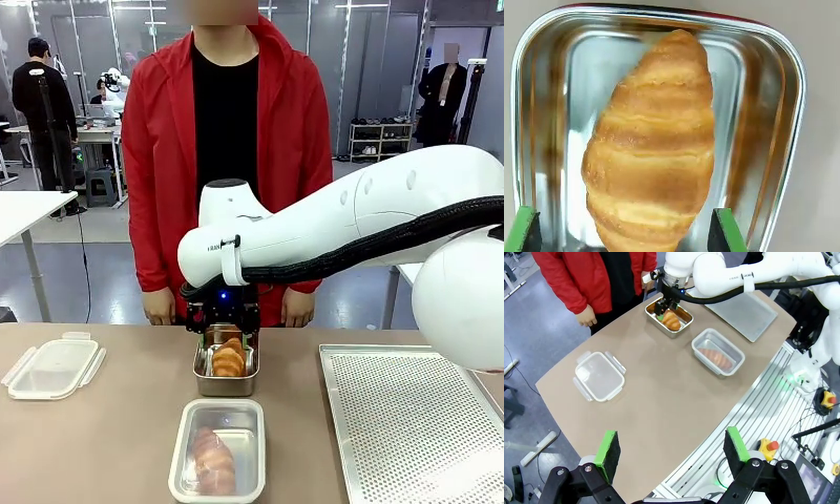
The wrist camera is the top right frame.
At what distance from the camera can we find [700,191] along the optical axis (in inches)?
6.39

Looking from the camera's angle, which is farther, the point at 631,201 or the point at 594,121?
the point at 594,121

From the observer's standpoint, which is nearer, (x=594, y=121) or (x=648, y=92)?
(x=648, y=92)

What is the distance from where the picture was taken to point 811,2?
18.4 centimetres

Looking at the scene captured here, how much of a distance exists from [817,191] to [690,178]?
0.398 feet

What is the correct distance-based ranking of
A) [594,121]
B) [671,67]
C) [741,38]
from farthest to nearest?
[594,121] > [741,38] > [671,67]

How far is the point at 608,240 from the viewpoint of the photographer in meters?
0.176

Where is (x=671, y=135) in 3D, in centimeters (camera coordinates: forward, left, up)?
(15.0, 0.0, -0.4)

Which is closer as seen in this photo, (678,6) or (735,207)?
(678,6)

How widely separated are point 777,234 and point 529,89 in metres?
0.196

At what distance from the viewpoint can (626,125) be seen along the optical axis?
0.488 ft

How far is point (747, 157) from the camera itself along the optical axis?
0.622 feet

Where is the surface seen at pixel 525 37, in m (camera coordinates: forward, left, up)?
(0.122, 0.057, 0.035)

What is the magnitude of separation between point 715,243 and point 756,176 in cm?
6.6

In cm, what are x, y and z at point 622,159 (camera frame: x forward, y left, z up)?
(15.1, 2.2, -1.5)

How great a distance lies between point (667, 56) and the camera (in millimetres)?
145

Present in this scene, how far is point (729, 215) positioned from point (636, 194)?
1.97 inches

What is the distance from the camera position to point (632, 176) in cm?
15.3

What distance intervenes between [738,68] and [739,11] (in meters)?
0.032

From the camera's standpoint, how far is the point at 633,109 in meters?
0.148

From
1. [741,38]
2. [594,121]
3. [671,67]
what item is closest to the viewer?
[671,67]

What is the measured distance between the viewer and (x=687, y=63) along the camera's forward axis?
14.5cm
